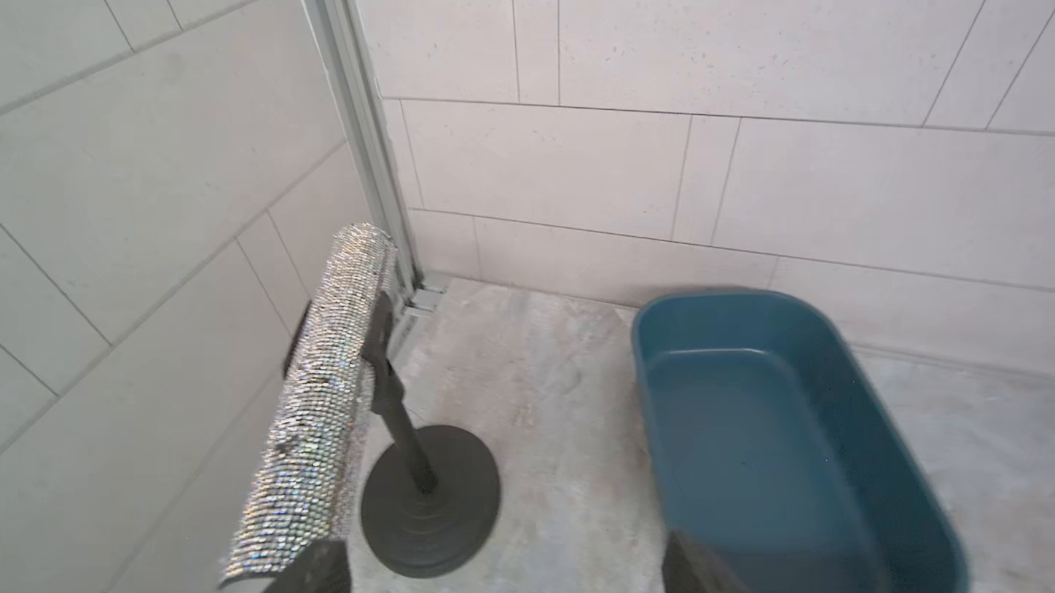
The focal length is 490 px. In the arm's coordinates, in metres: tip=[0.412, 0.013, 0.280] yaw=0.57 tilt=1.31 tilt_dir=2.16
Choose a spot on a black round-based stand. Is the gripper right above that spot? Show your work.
Black round-based stand: pixel (429, 510)
Where the gripper would land: below the image
Offset right in the image ≈ -0.077 m
Offset up in the image ≈ 0.126 m
Image right, in the arm's axes = (cos(yaw), sin(yaw)) = (cos(0.57), sin(0.57)) = (0.842, 0.540)
Image up, in the arm's axes = (-sin(yaw), cos(yaw)) = (-0.540, 0.842)
Move = offset right × image right + offset up × image up = -0.077 × (0.842, 0.540) + 0.126 × (-0.540, 0.842) = (-0.133, 0.065) m
Target = tip + move = (0.412, 0.013) + (-0.133, 0.065) = (0.279, 0.078) m
Length of the move = √((-0.133)² + 0.065²) = 0.148 m
Lined up (within 0.02 m)? 0.148 ≥ 0.02, so no
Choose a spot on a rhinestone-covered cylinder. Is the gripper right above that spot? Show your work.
Rhinestone-covered cylinder: pixel (316, 411)
Where the gripper would land: below the image
Offset right in the image ≈ -0.079 m
Offset up in the image ≈ 0.072 m
Image right, in the arm's axes = (cos(yaw), sin(yaw)) = (cos(0.57), sin(0.57)) = (0.842, 0.540)
Image up, in the arm's axes = (-sin(yaw), cos(yaw)) = (-0.540, 0.842)
Move = offset right × image right + offset up × image up = -0.079 × (0.842, 0.540) + 0.072 × (-0.540, 0.842) = (-0.105, 0.018) m
Target = tip + move = (0.412, 0.013) + (-0.105, 0.018) = (0.307, 0.031) m
Length of the move = √((-0.105)² + 0.018²) = 0.107 m
Lined up (within 0.02 m)? 0.107 ≥ 0.02, so no
